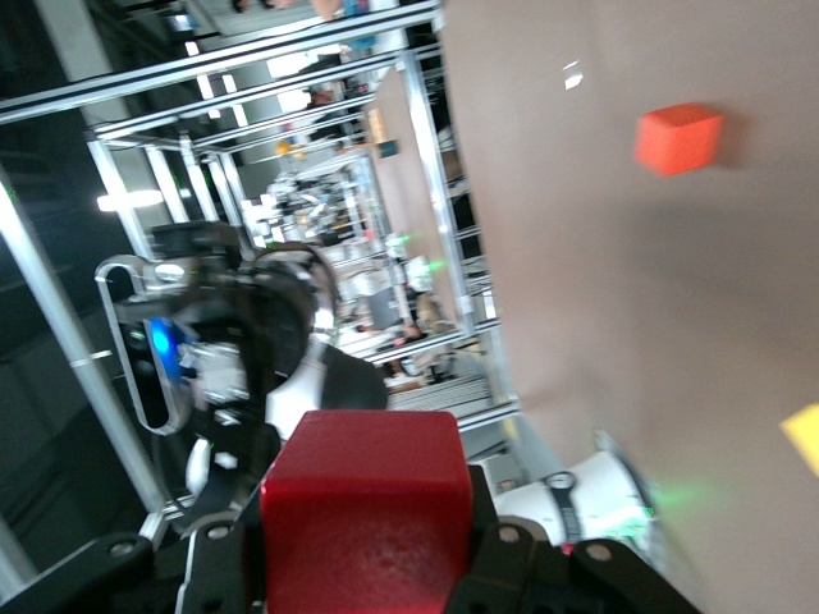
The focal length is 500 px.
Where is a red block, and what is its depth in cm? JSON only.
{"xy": [367, 489], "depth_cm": 12.4}
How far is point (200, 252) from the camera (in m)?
0.307
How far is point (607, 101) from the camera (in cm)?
64.2
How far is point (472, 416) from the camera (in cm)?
170.3
